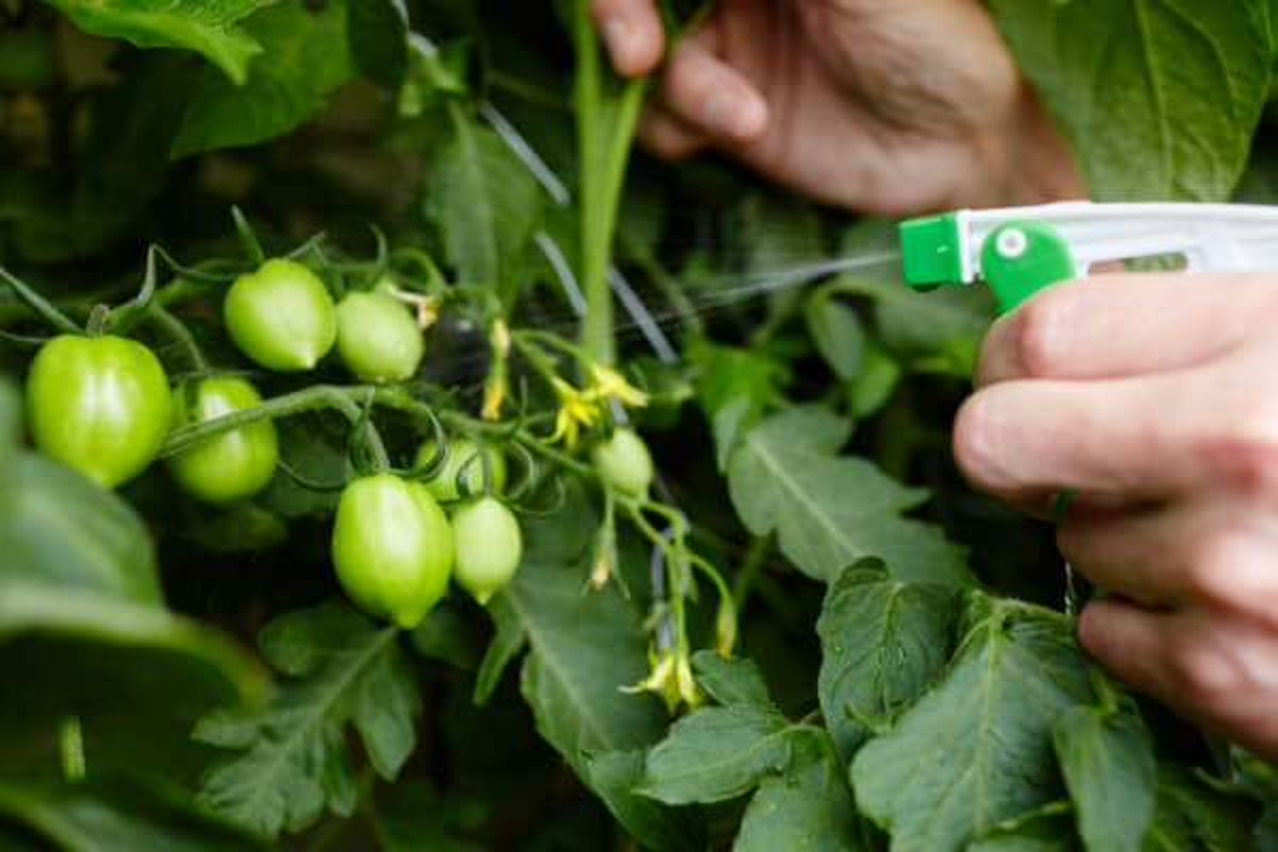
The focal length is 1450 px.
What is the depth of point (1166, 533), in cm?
34.2
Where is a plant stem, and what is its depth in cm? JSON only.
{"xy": [280, 412], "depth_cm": 38.6}
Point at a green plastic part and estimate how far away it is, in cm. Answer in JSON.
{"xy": [1023, 260], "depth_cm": 40.4}
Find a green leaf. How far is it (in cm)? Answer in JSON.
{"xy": [578, 659], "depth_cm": 47.4}
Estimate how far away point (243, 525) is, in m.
0.433
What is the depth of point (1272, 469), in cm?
31.9
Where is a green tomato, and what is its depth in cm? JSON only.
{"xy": [392, 548], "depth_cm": 36.6}
